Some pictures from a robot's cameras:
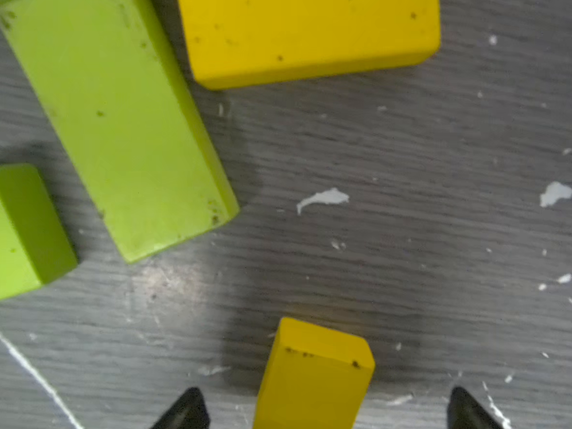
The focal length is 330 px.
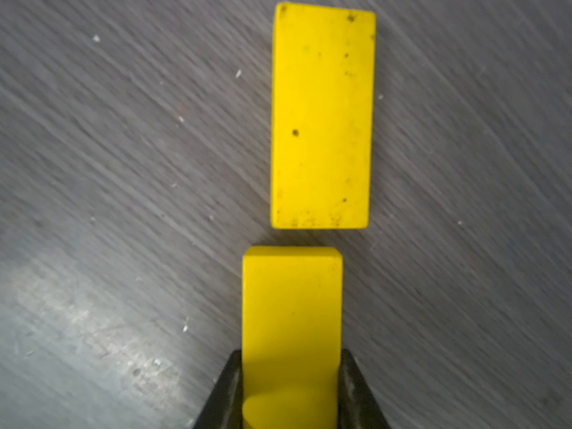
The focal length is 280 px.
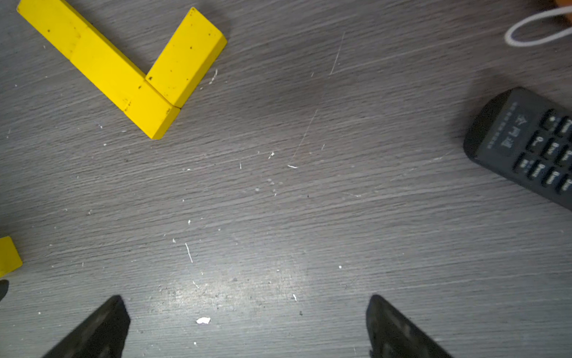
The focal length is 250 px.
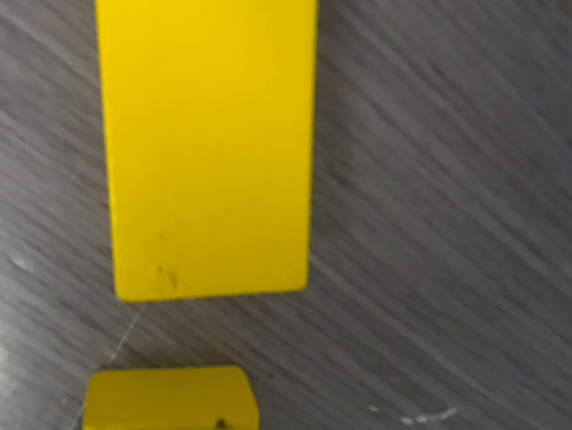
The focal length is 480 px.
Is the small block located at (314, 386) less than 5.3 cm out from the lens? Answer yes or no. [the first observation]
No
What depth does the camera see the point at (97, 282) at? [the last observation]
8.2 cm
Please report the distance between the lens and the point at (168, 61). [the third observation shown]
16.7 cm
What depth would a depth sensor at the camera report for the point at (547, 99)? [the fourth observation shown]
9.6 cm
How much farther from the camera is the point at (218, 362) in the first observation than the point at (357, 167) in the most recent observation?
2.2 cm
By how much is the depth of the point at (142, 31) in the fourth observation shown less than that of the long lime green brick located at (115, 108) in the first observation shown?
2.5 cm
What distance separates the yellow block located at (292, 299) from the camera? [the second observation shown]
8.1 cm
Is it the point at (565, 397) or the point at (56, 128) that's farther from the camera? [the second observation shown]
The point at (565, 397)
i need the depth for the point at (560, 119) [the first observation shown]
8.7 cm
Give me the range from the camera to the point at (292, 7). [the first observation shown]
7.6 cm
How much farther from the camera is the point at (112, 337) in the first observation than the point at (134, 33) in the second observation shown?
2.5 cm
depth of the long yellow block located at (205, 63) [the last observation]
6.3 cm
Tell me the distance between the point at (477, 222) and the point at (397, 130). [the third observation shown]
7.9 cm
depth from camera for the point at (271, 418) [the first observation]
9.7 cm
